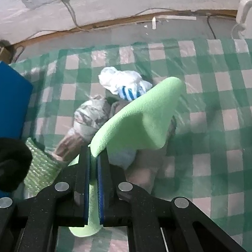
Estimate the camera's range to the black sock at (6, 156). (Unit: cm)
17 centimetres

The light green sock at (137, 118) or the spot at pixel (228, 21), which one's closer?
The light green sock at (137, 118)

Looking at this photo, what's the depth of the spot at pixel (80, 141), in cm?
28 centimetres

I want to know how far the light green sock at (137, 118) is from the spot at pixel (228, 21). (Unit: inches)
36 inches

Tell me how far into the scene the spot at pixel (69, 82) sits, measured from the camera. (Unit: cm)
35 centimetres

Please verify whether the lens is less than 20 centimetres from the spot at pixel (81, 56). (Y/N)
N

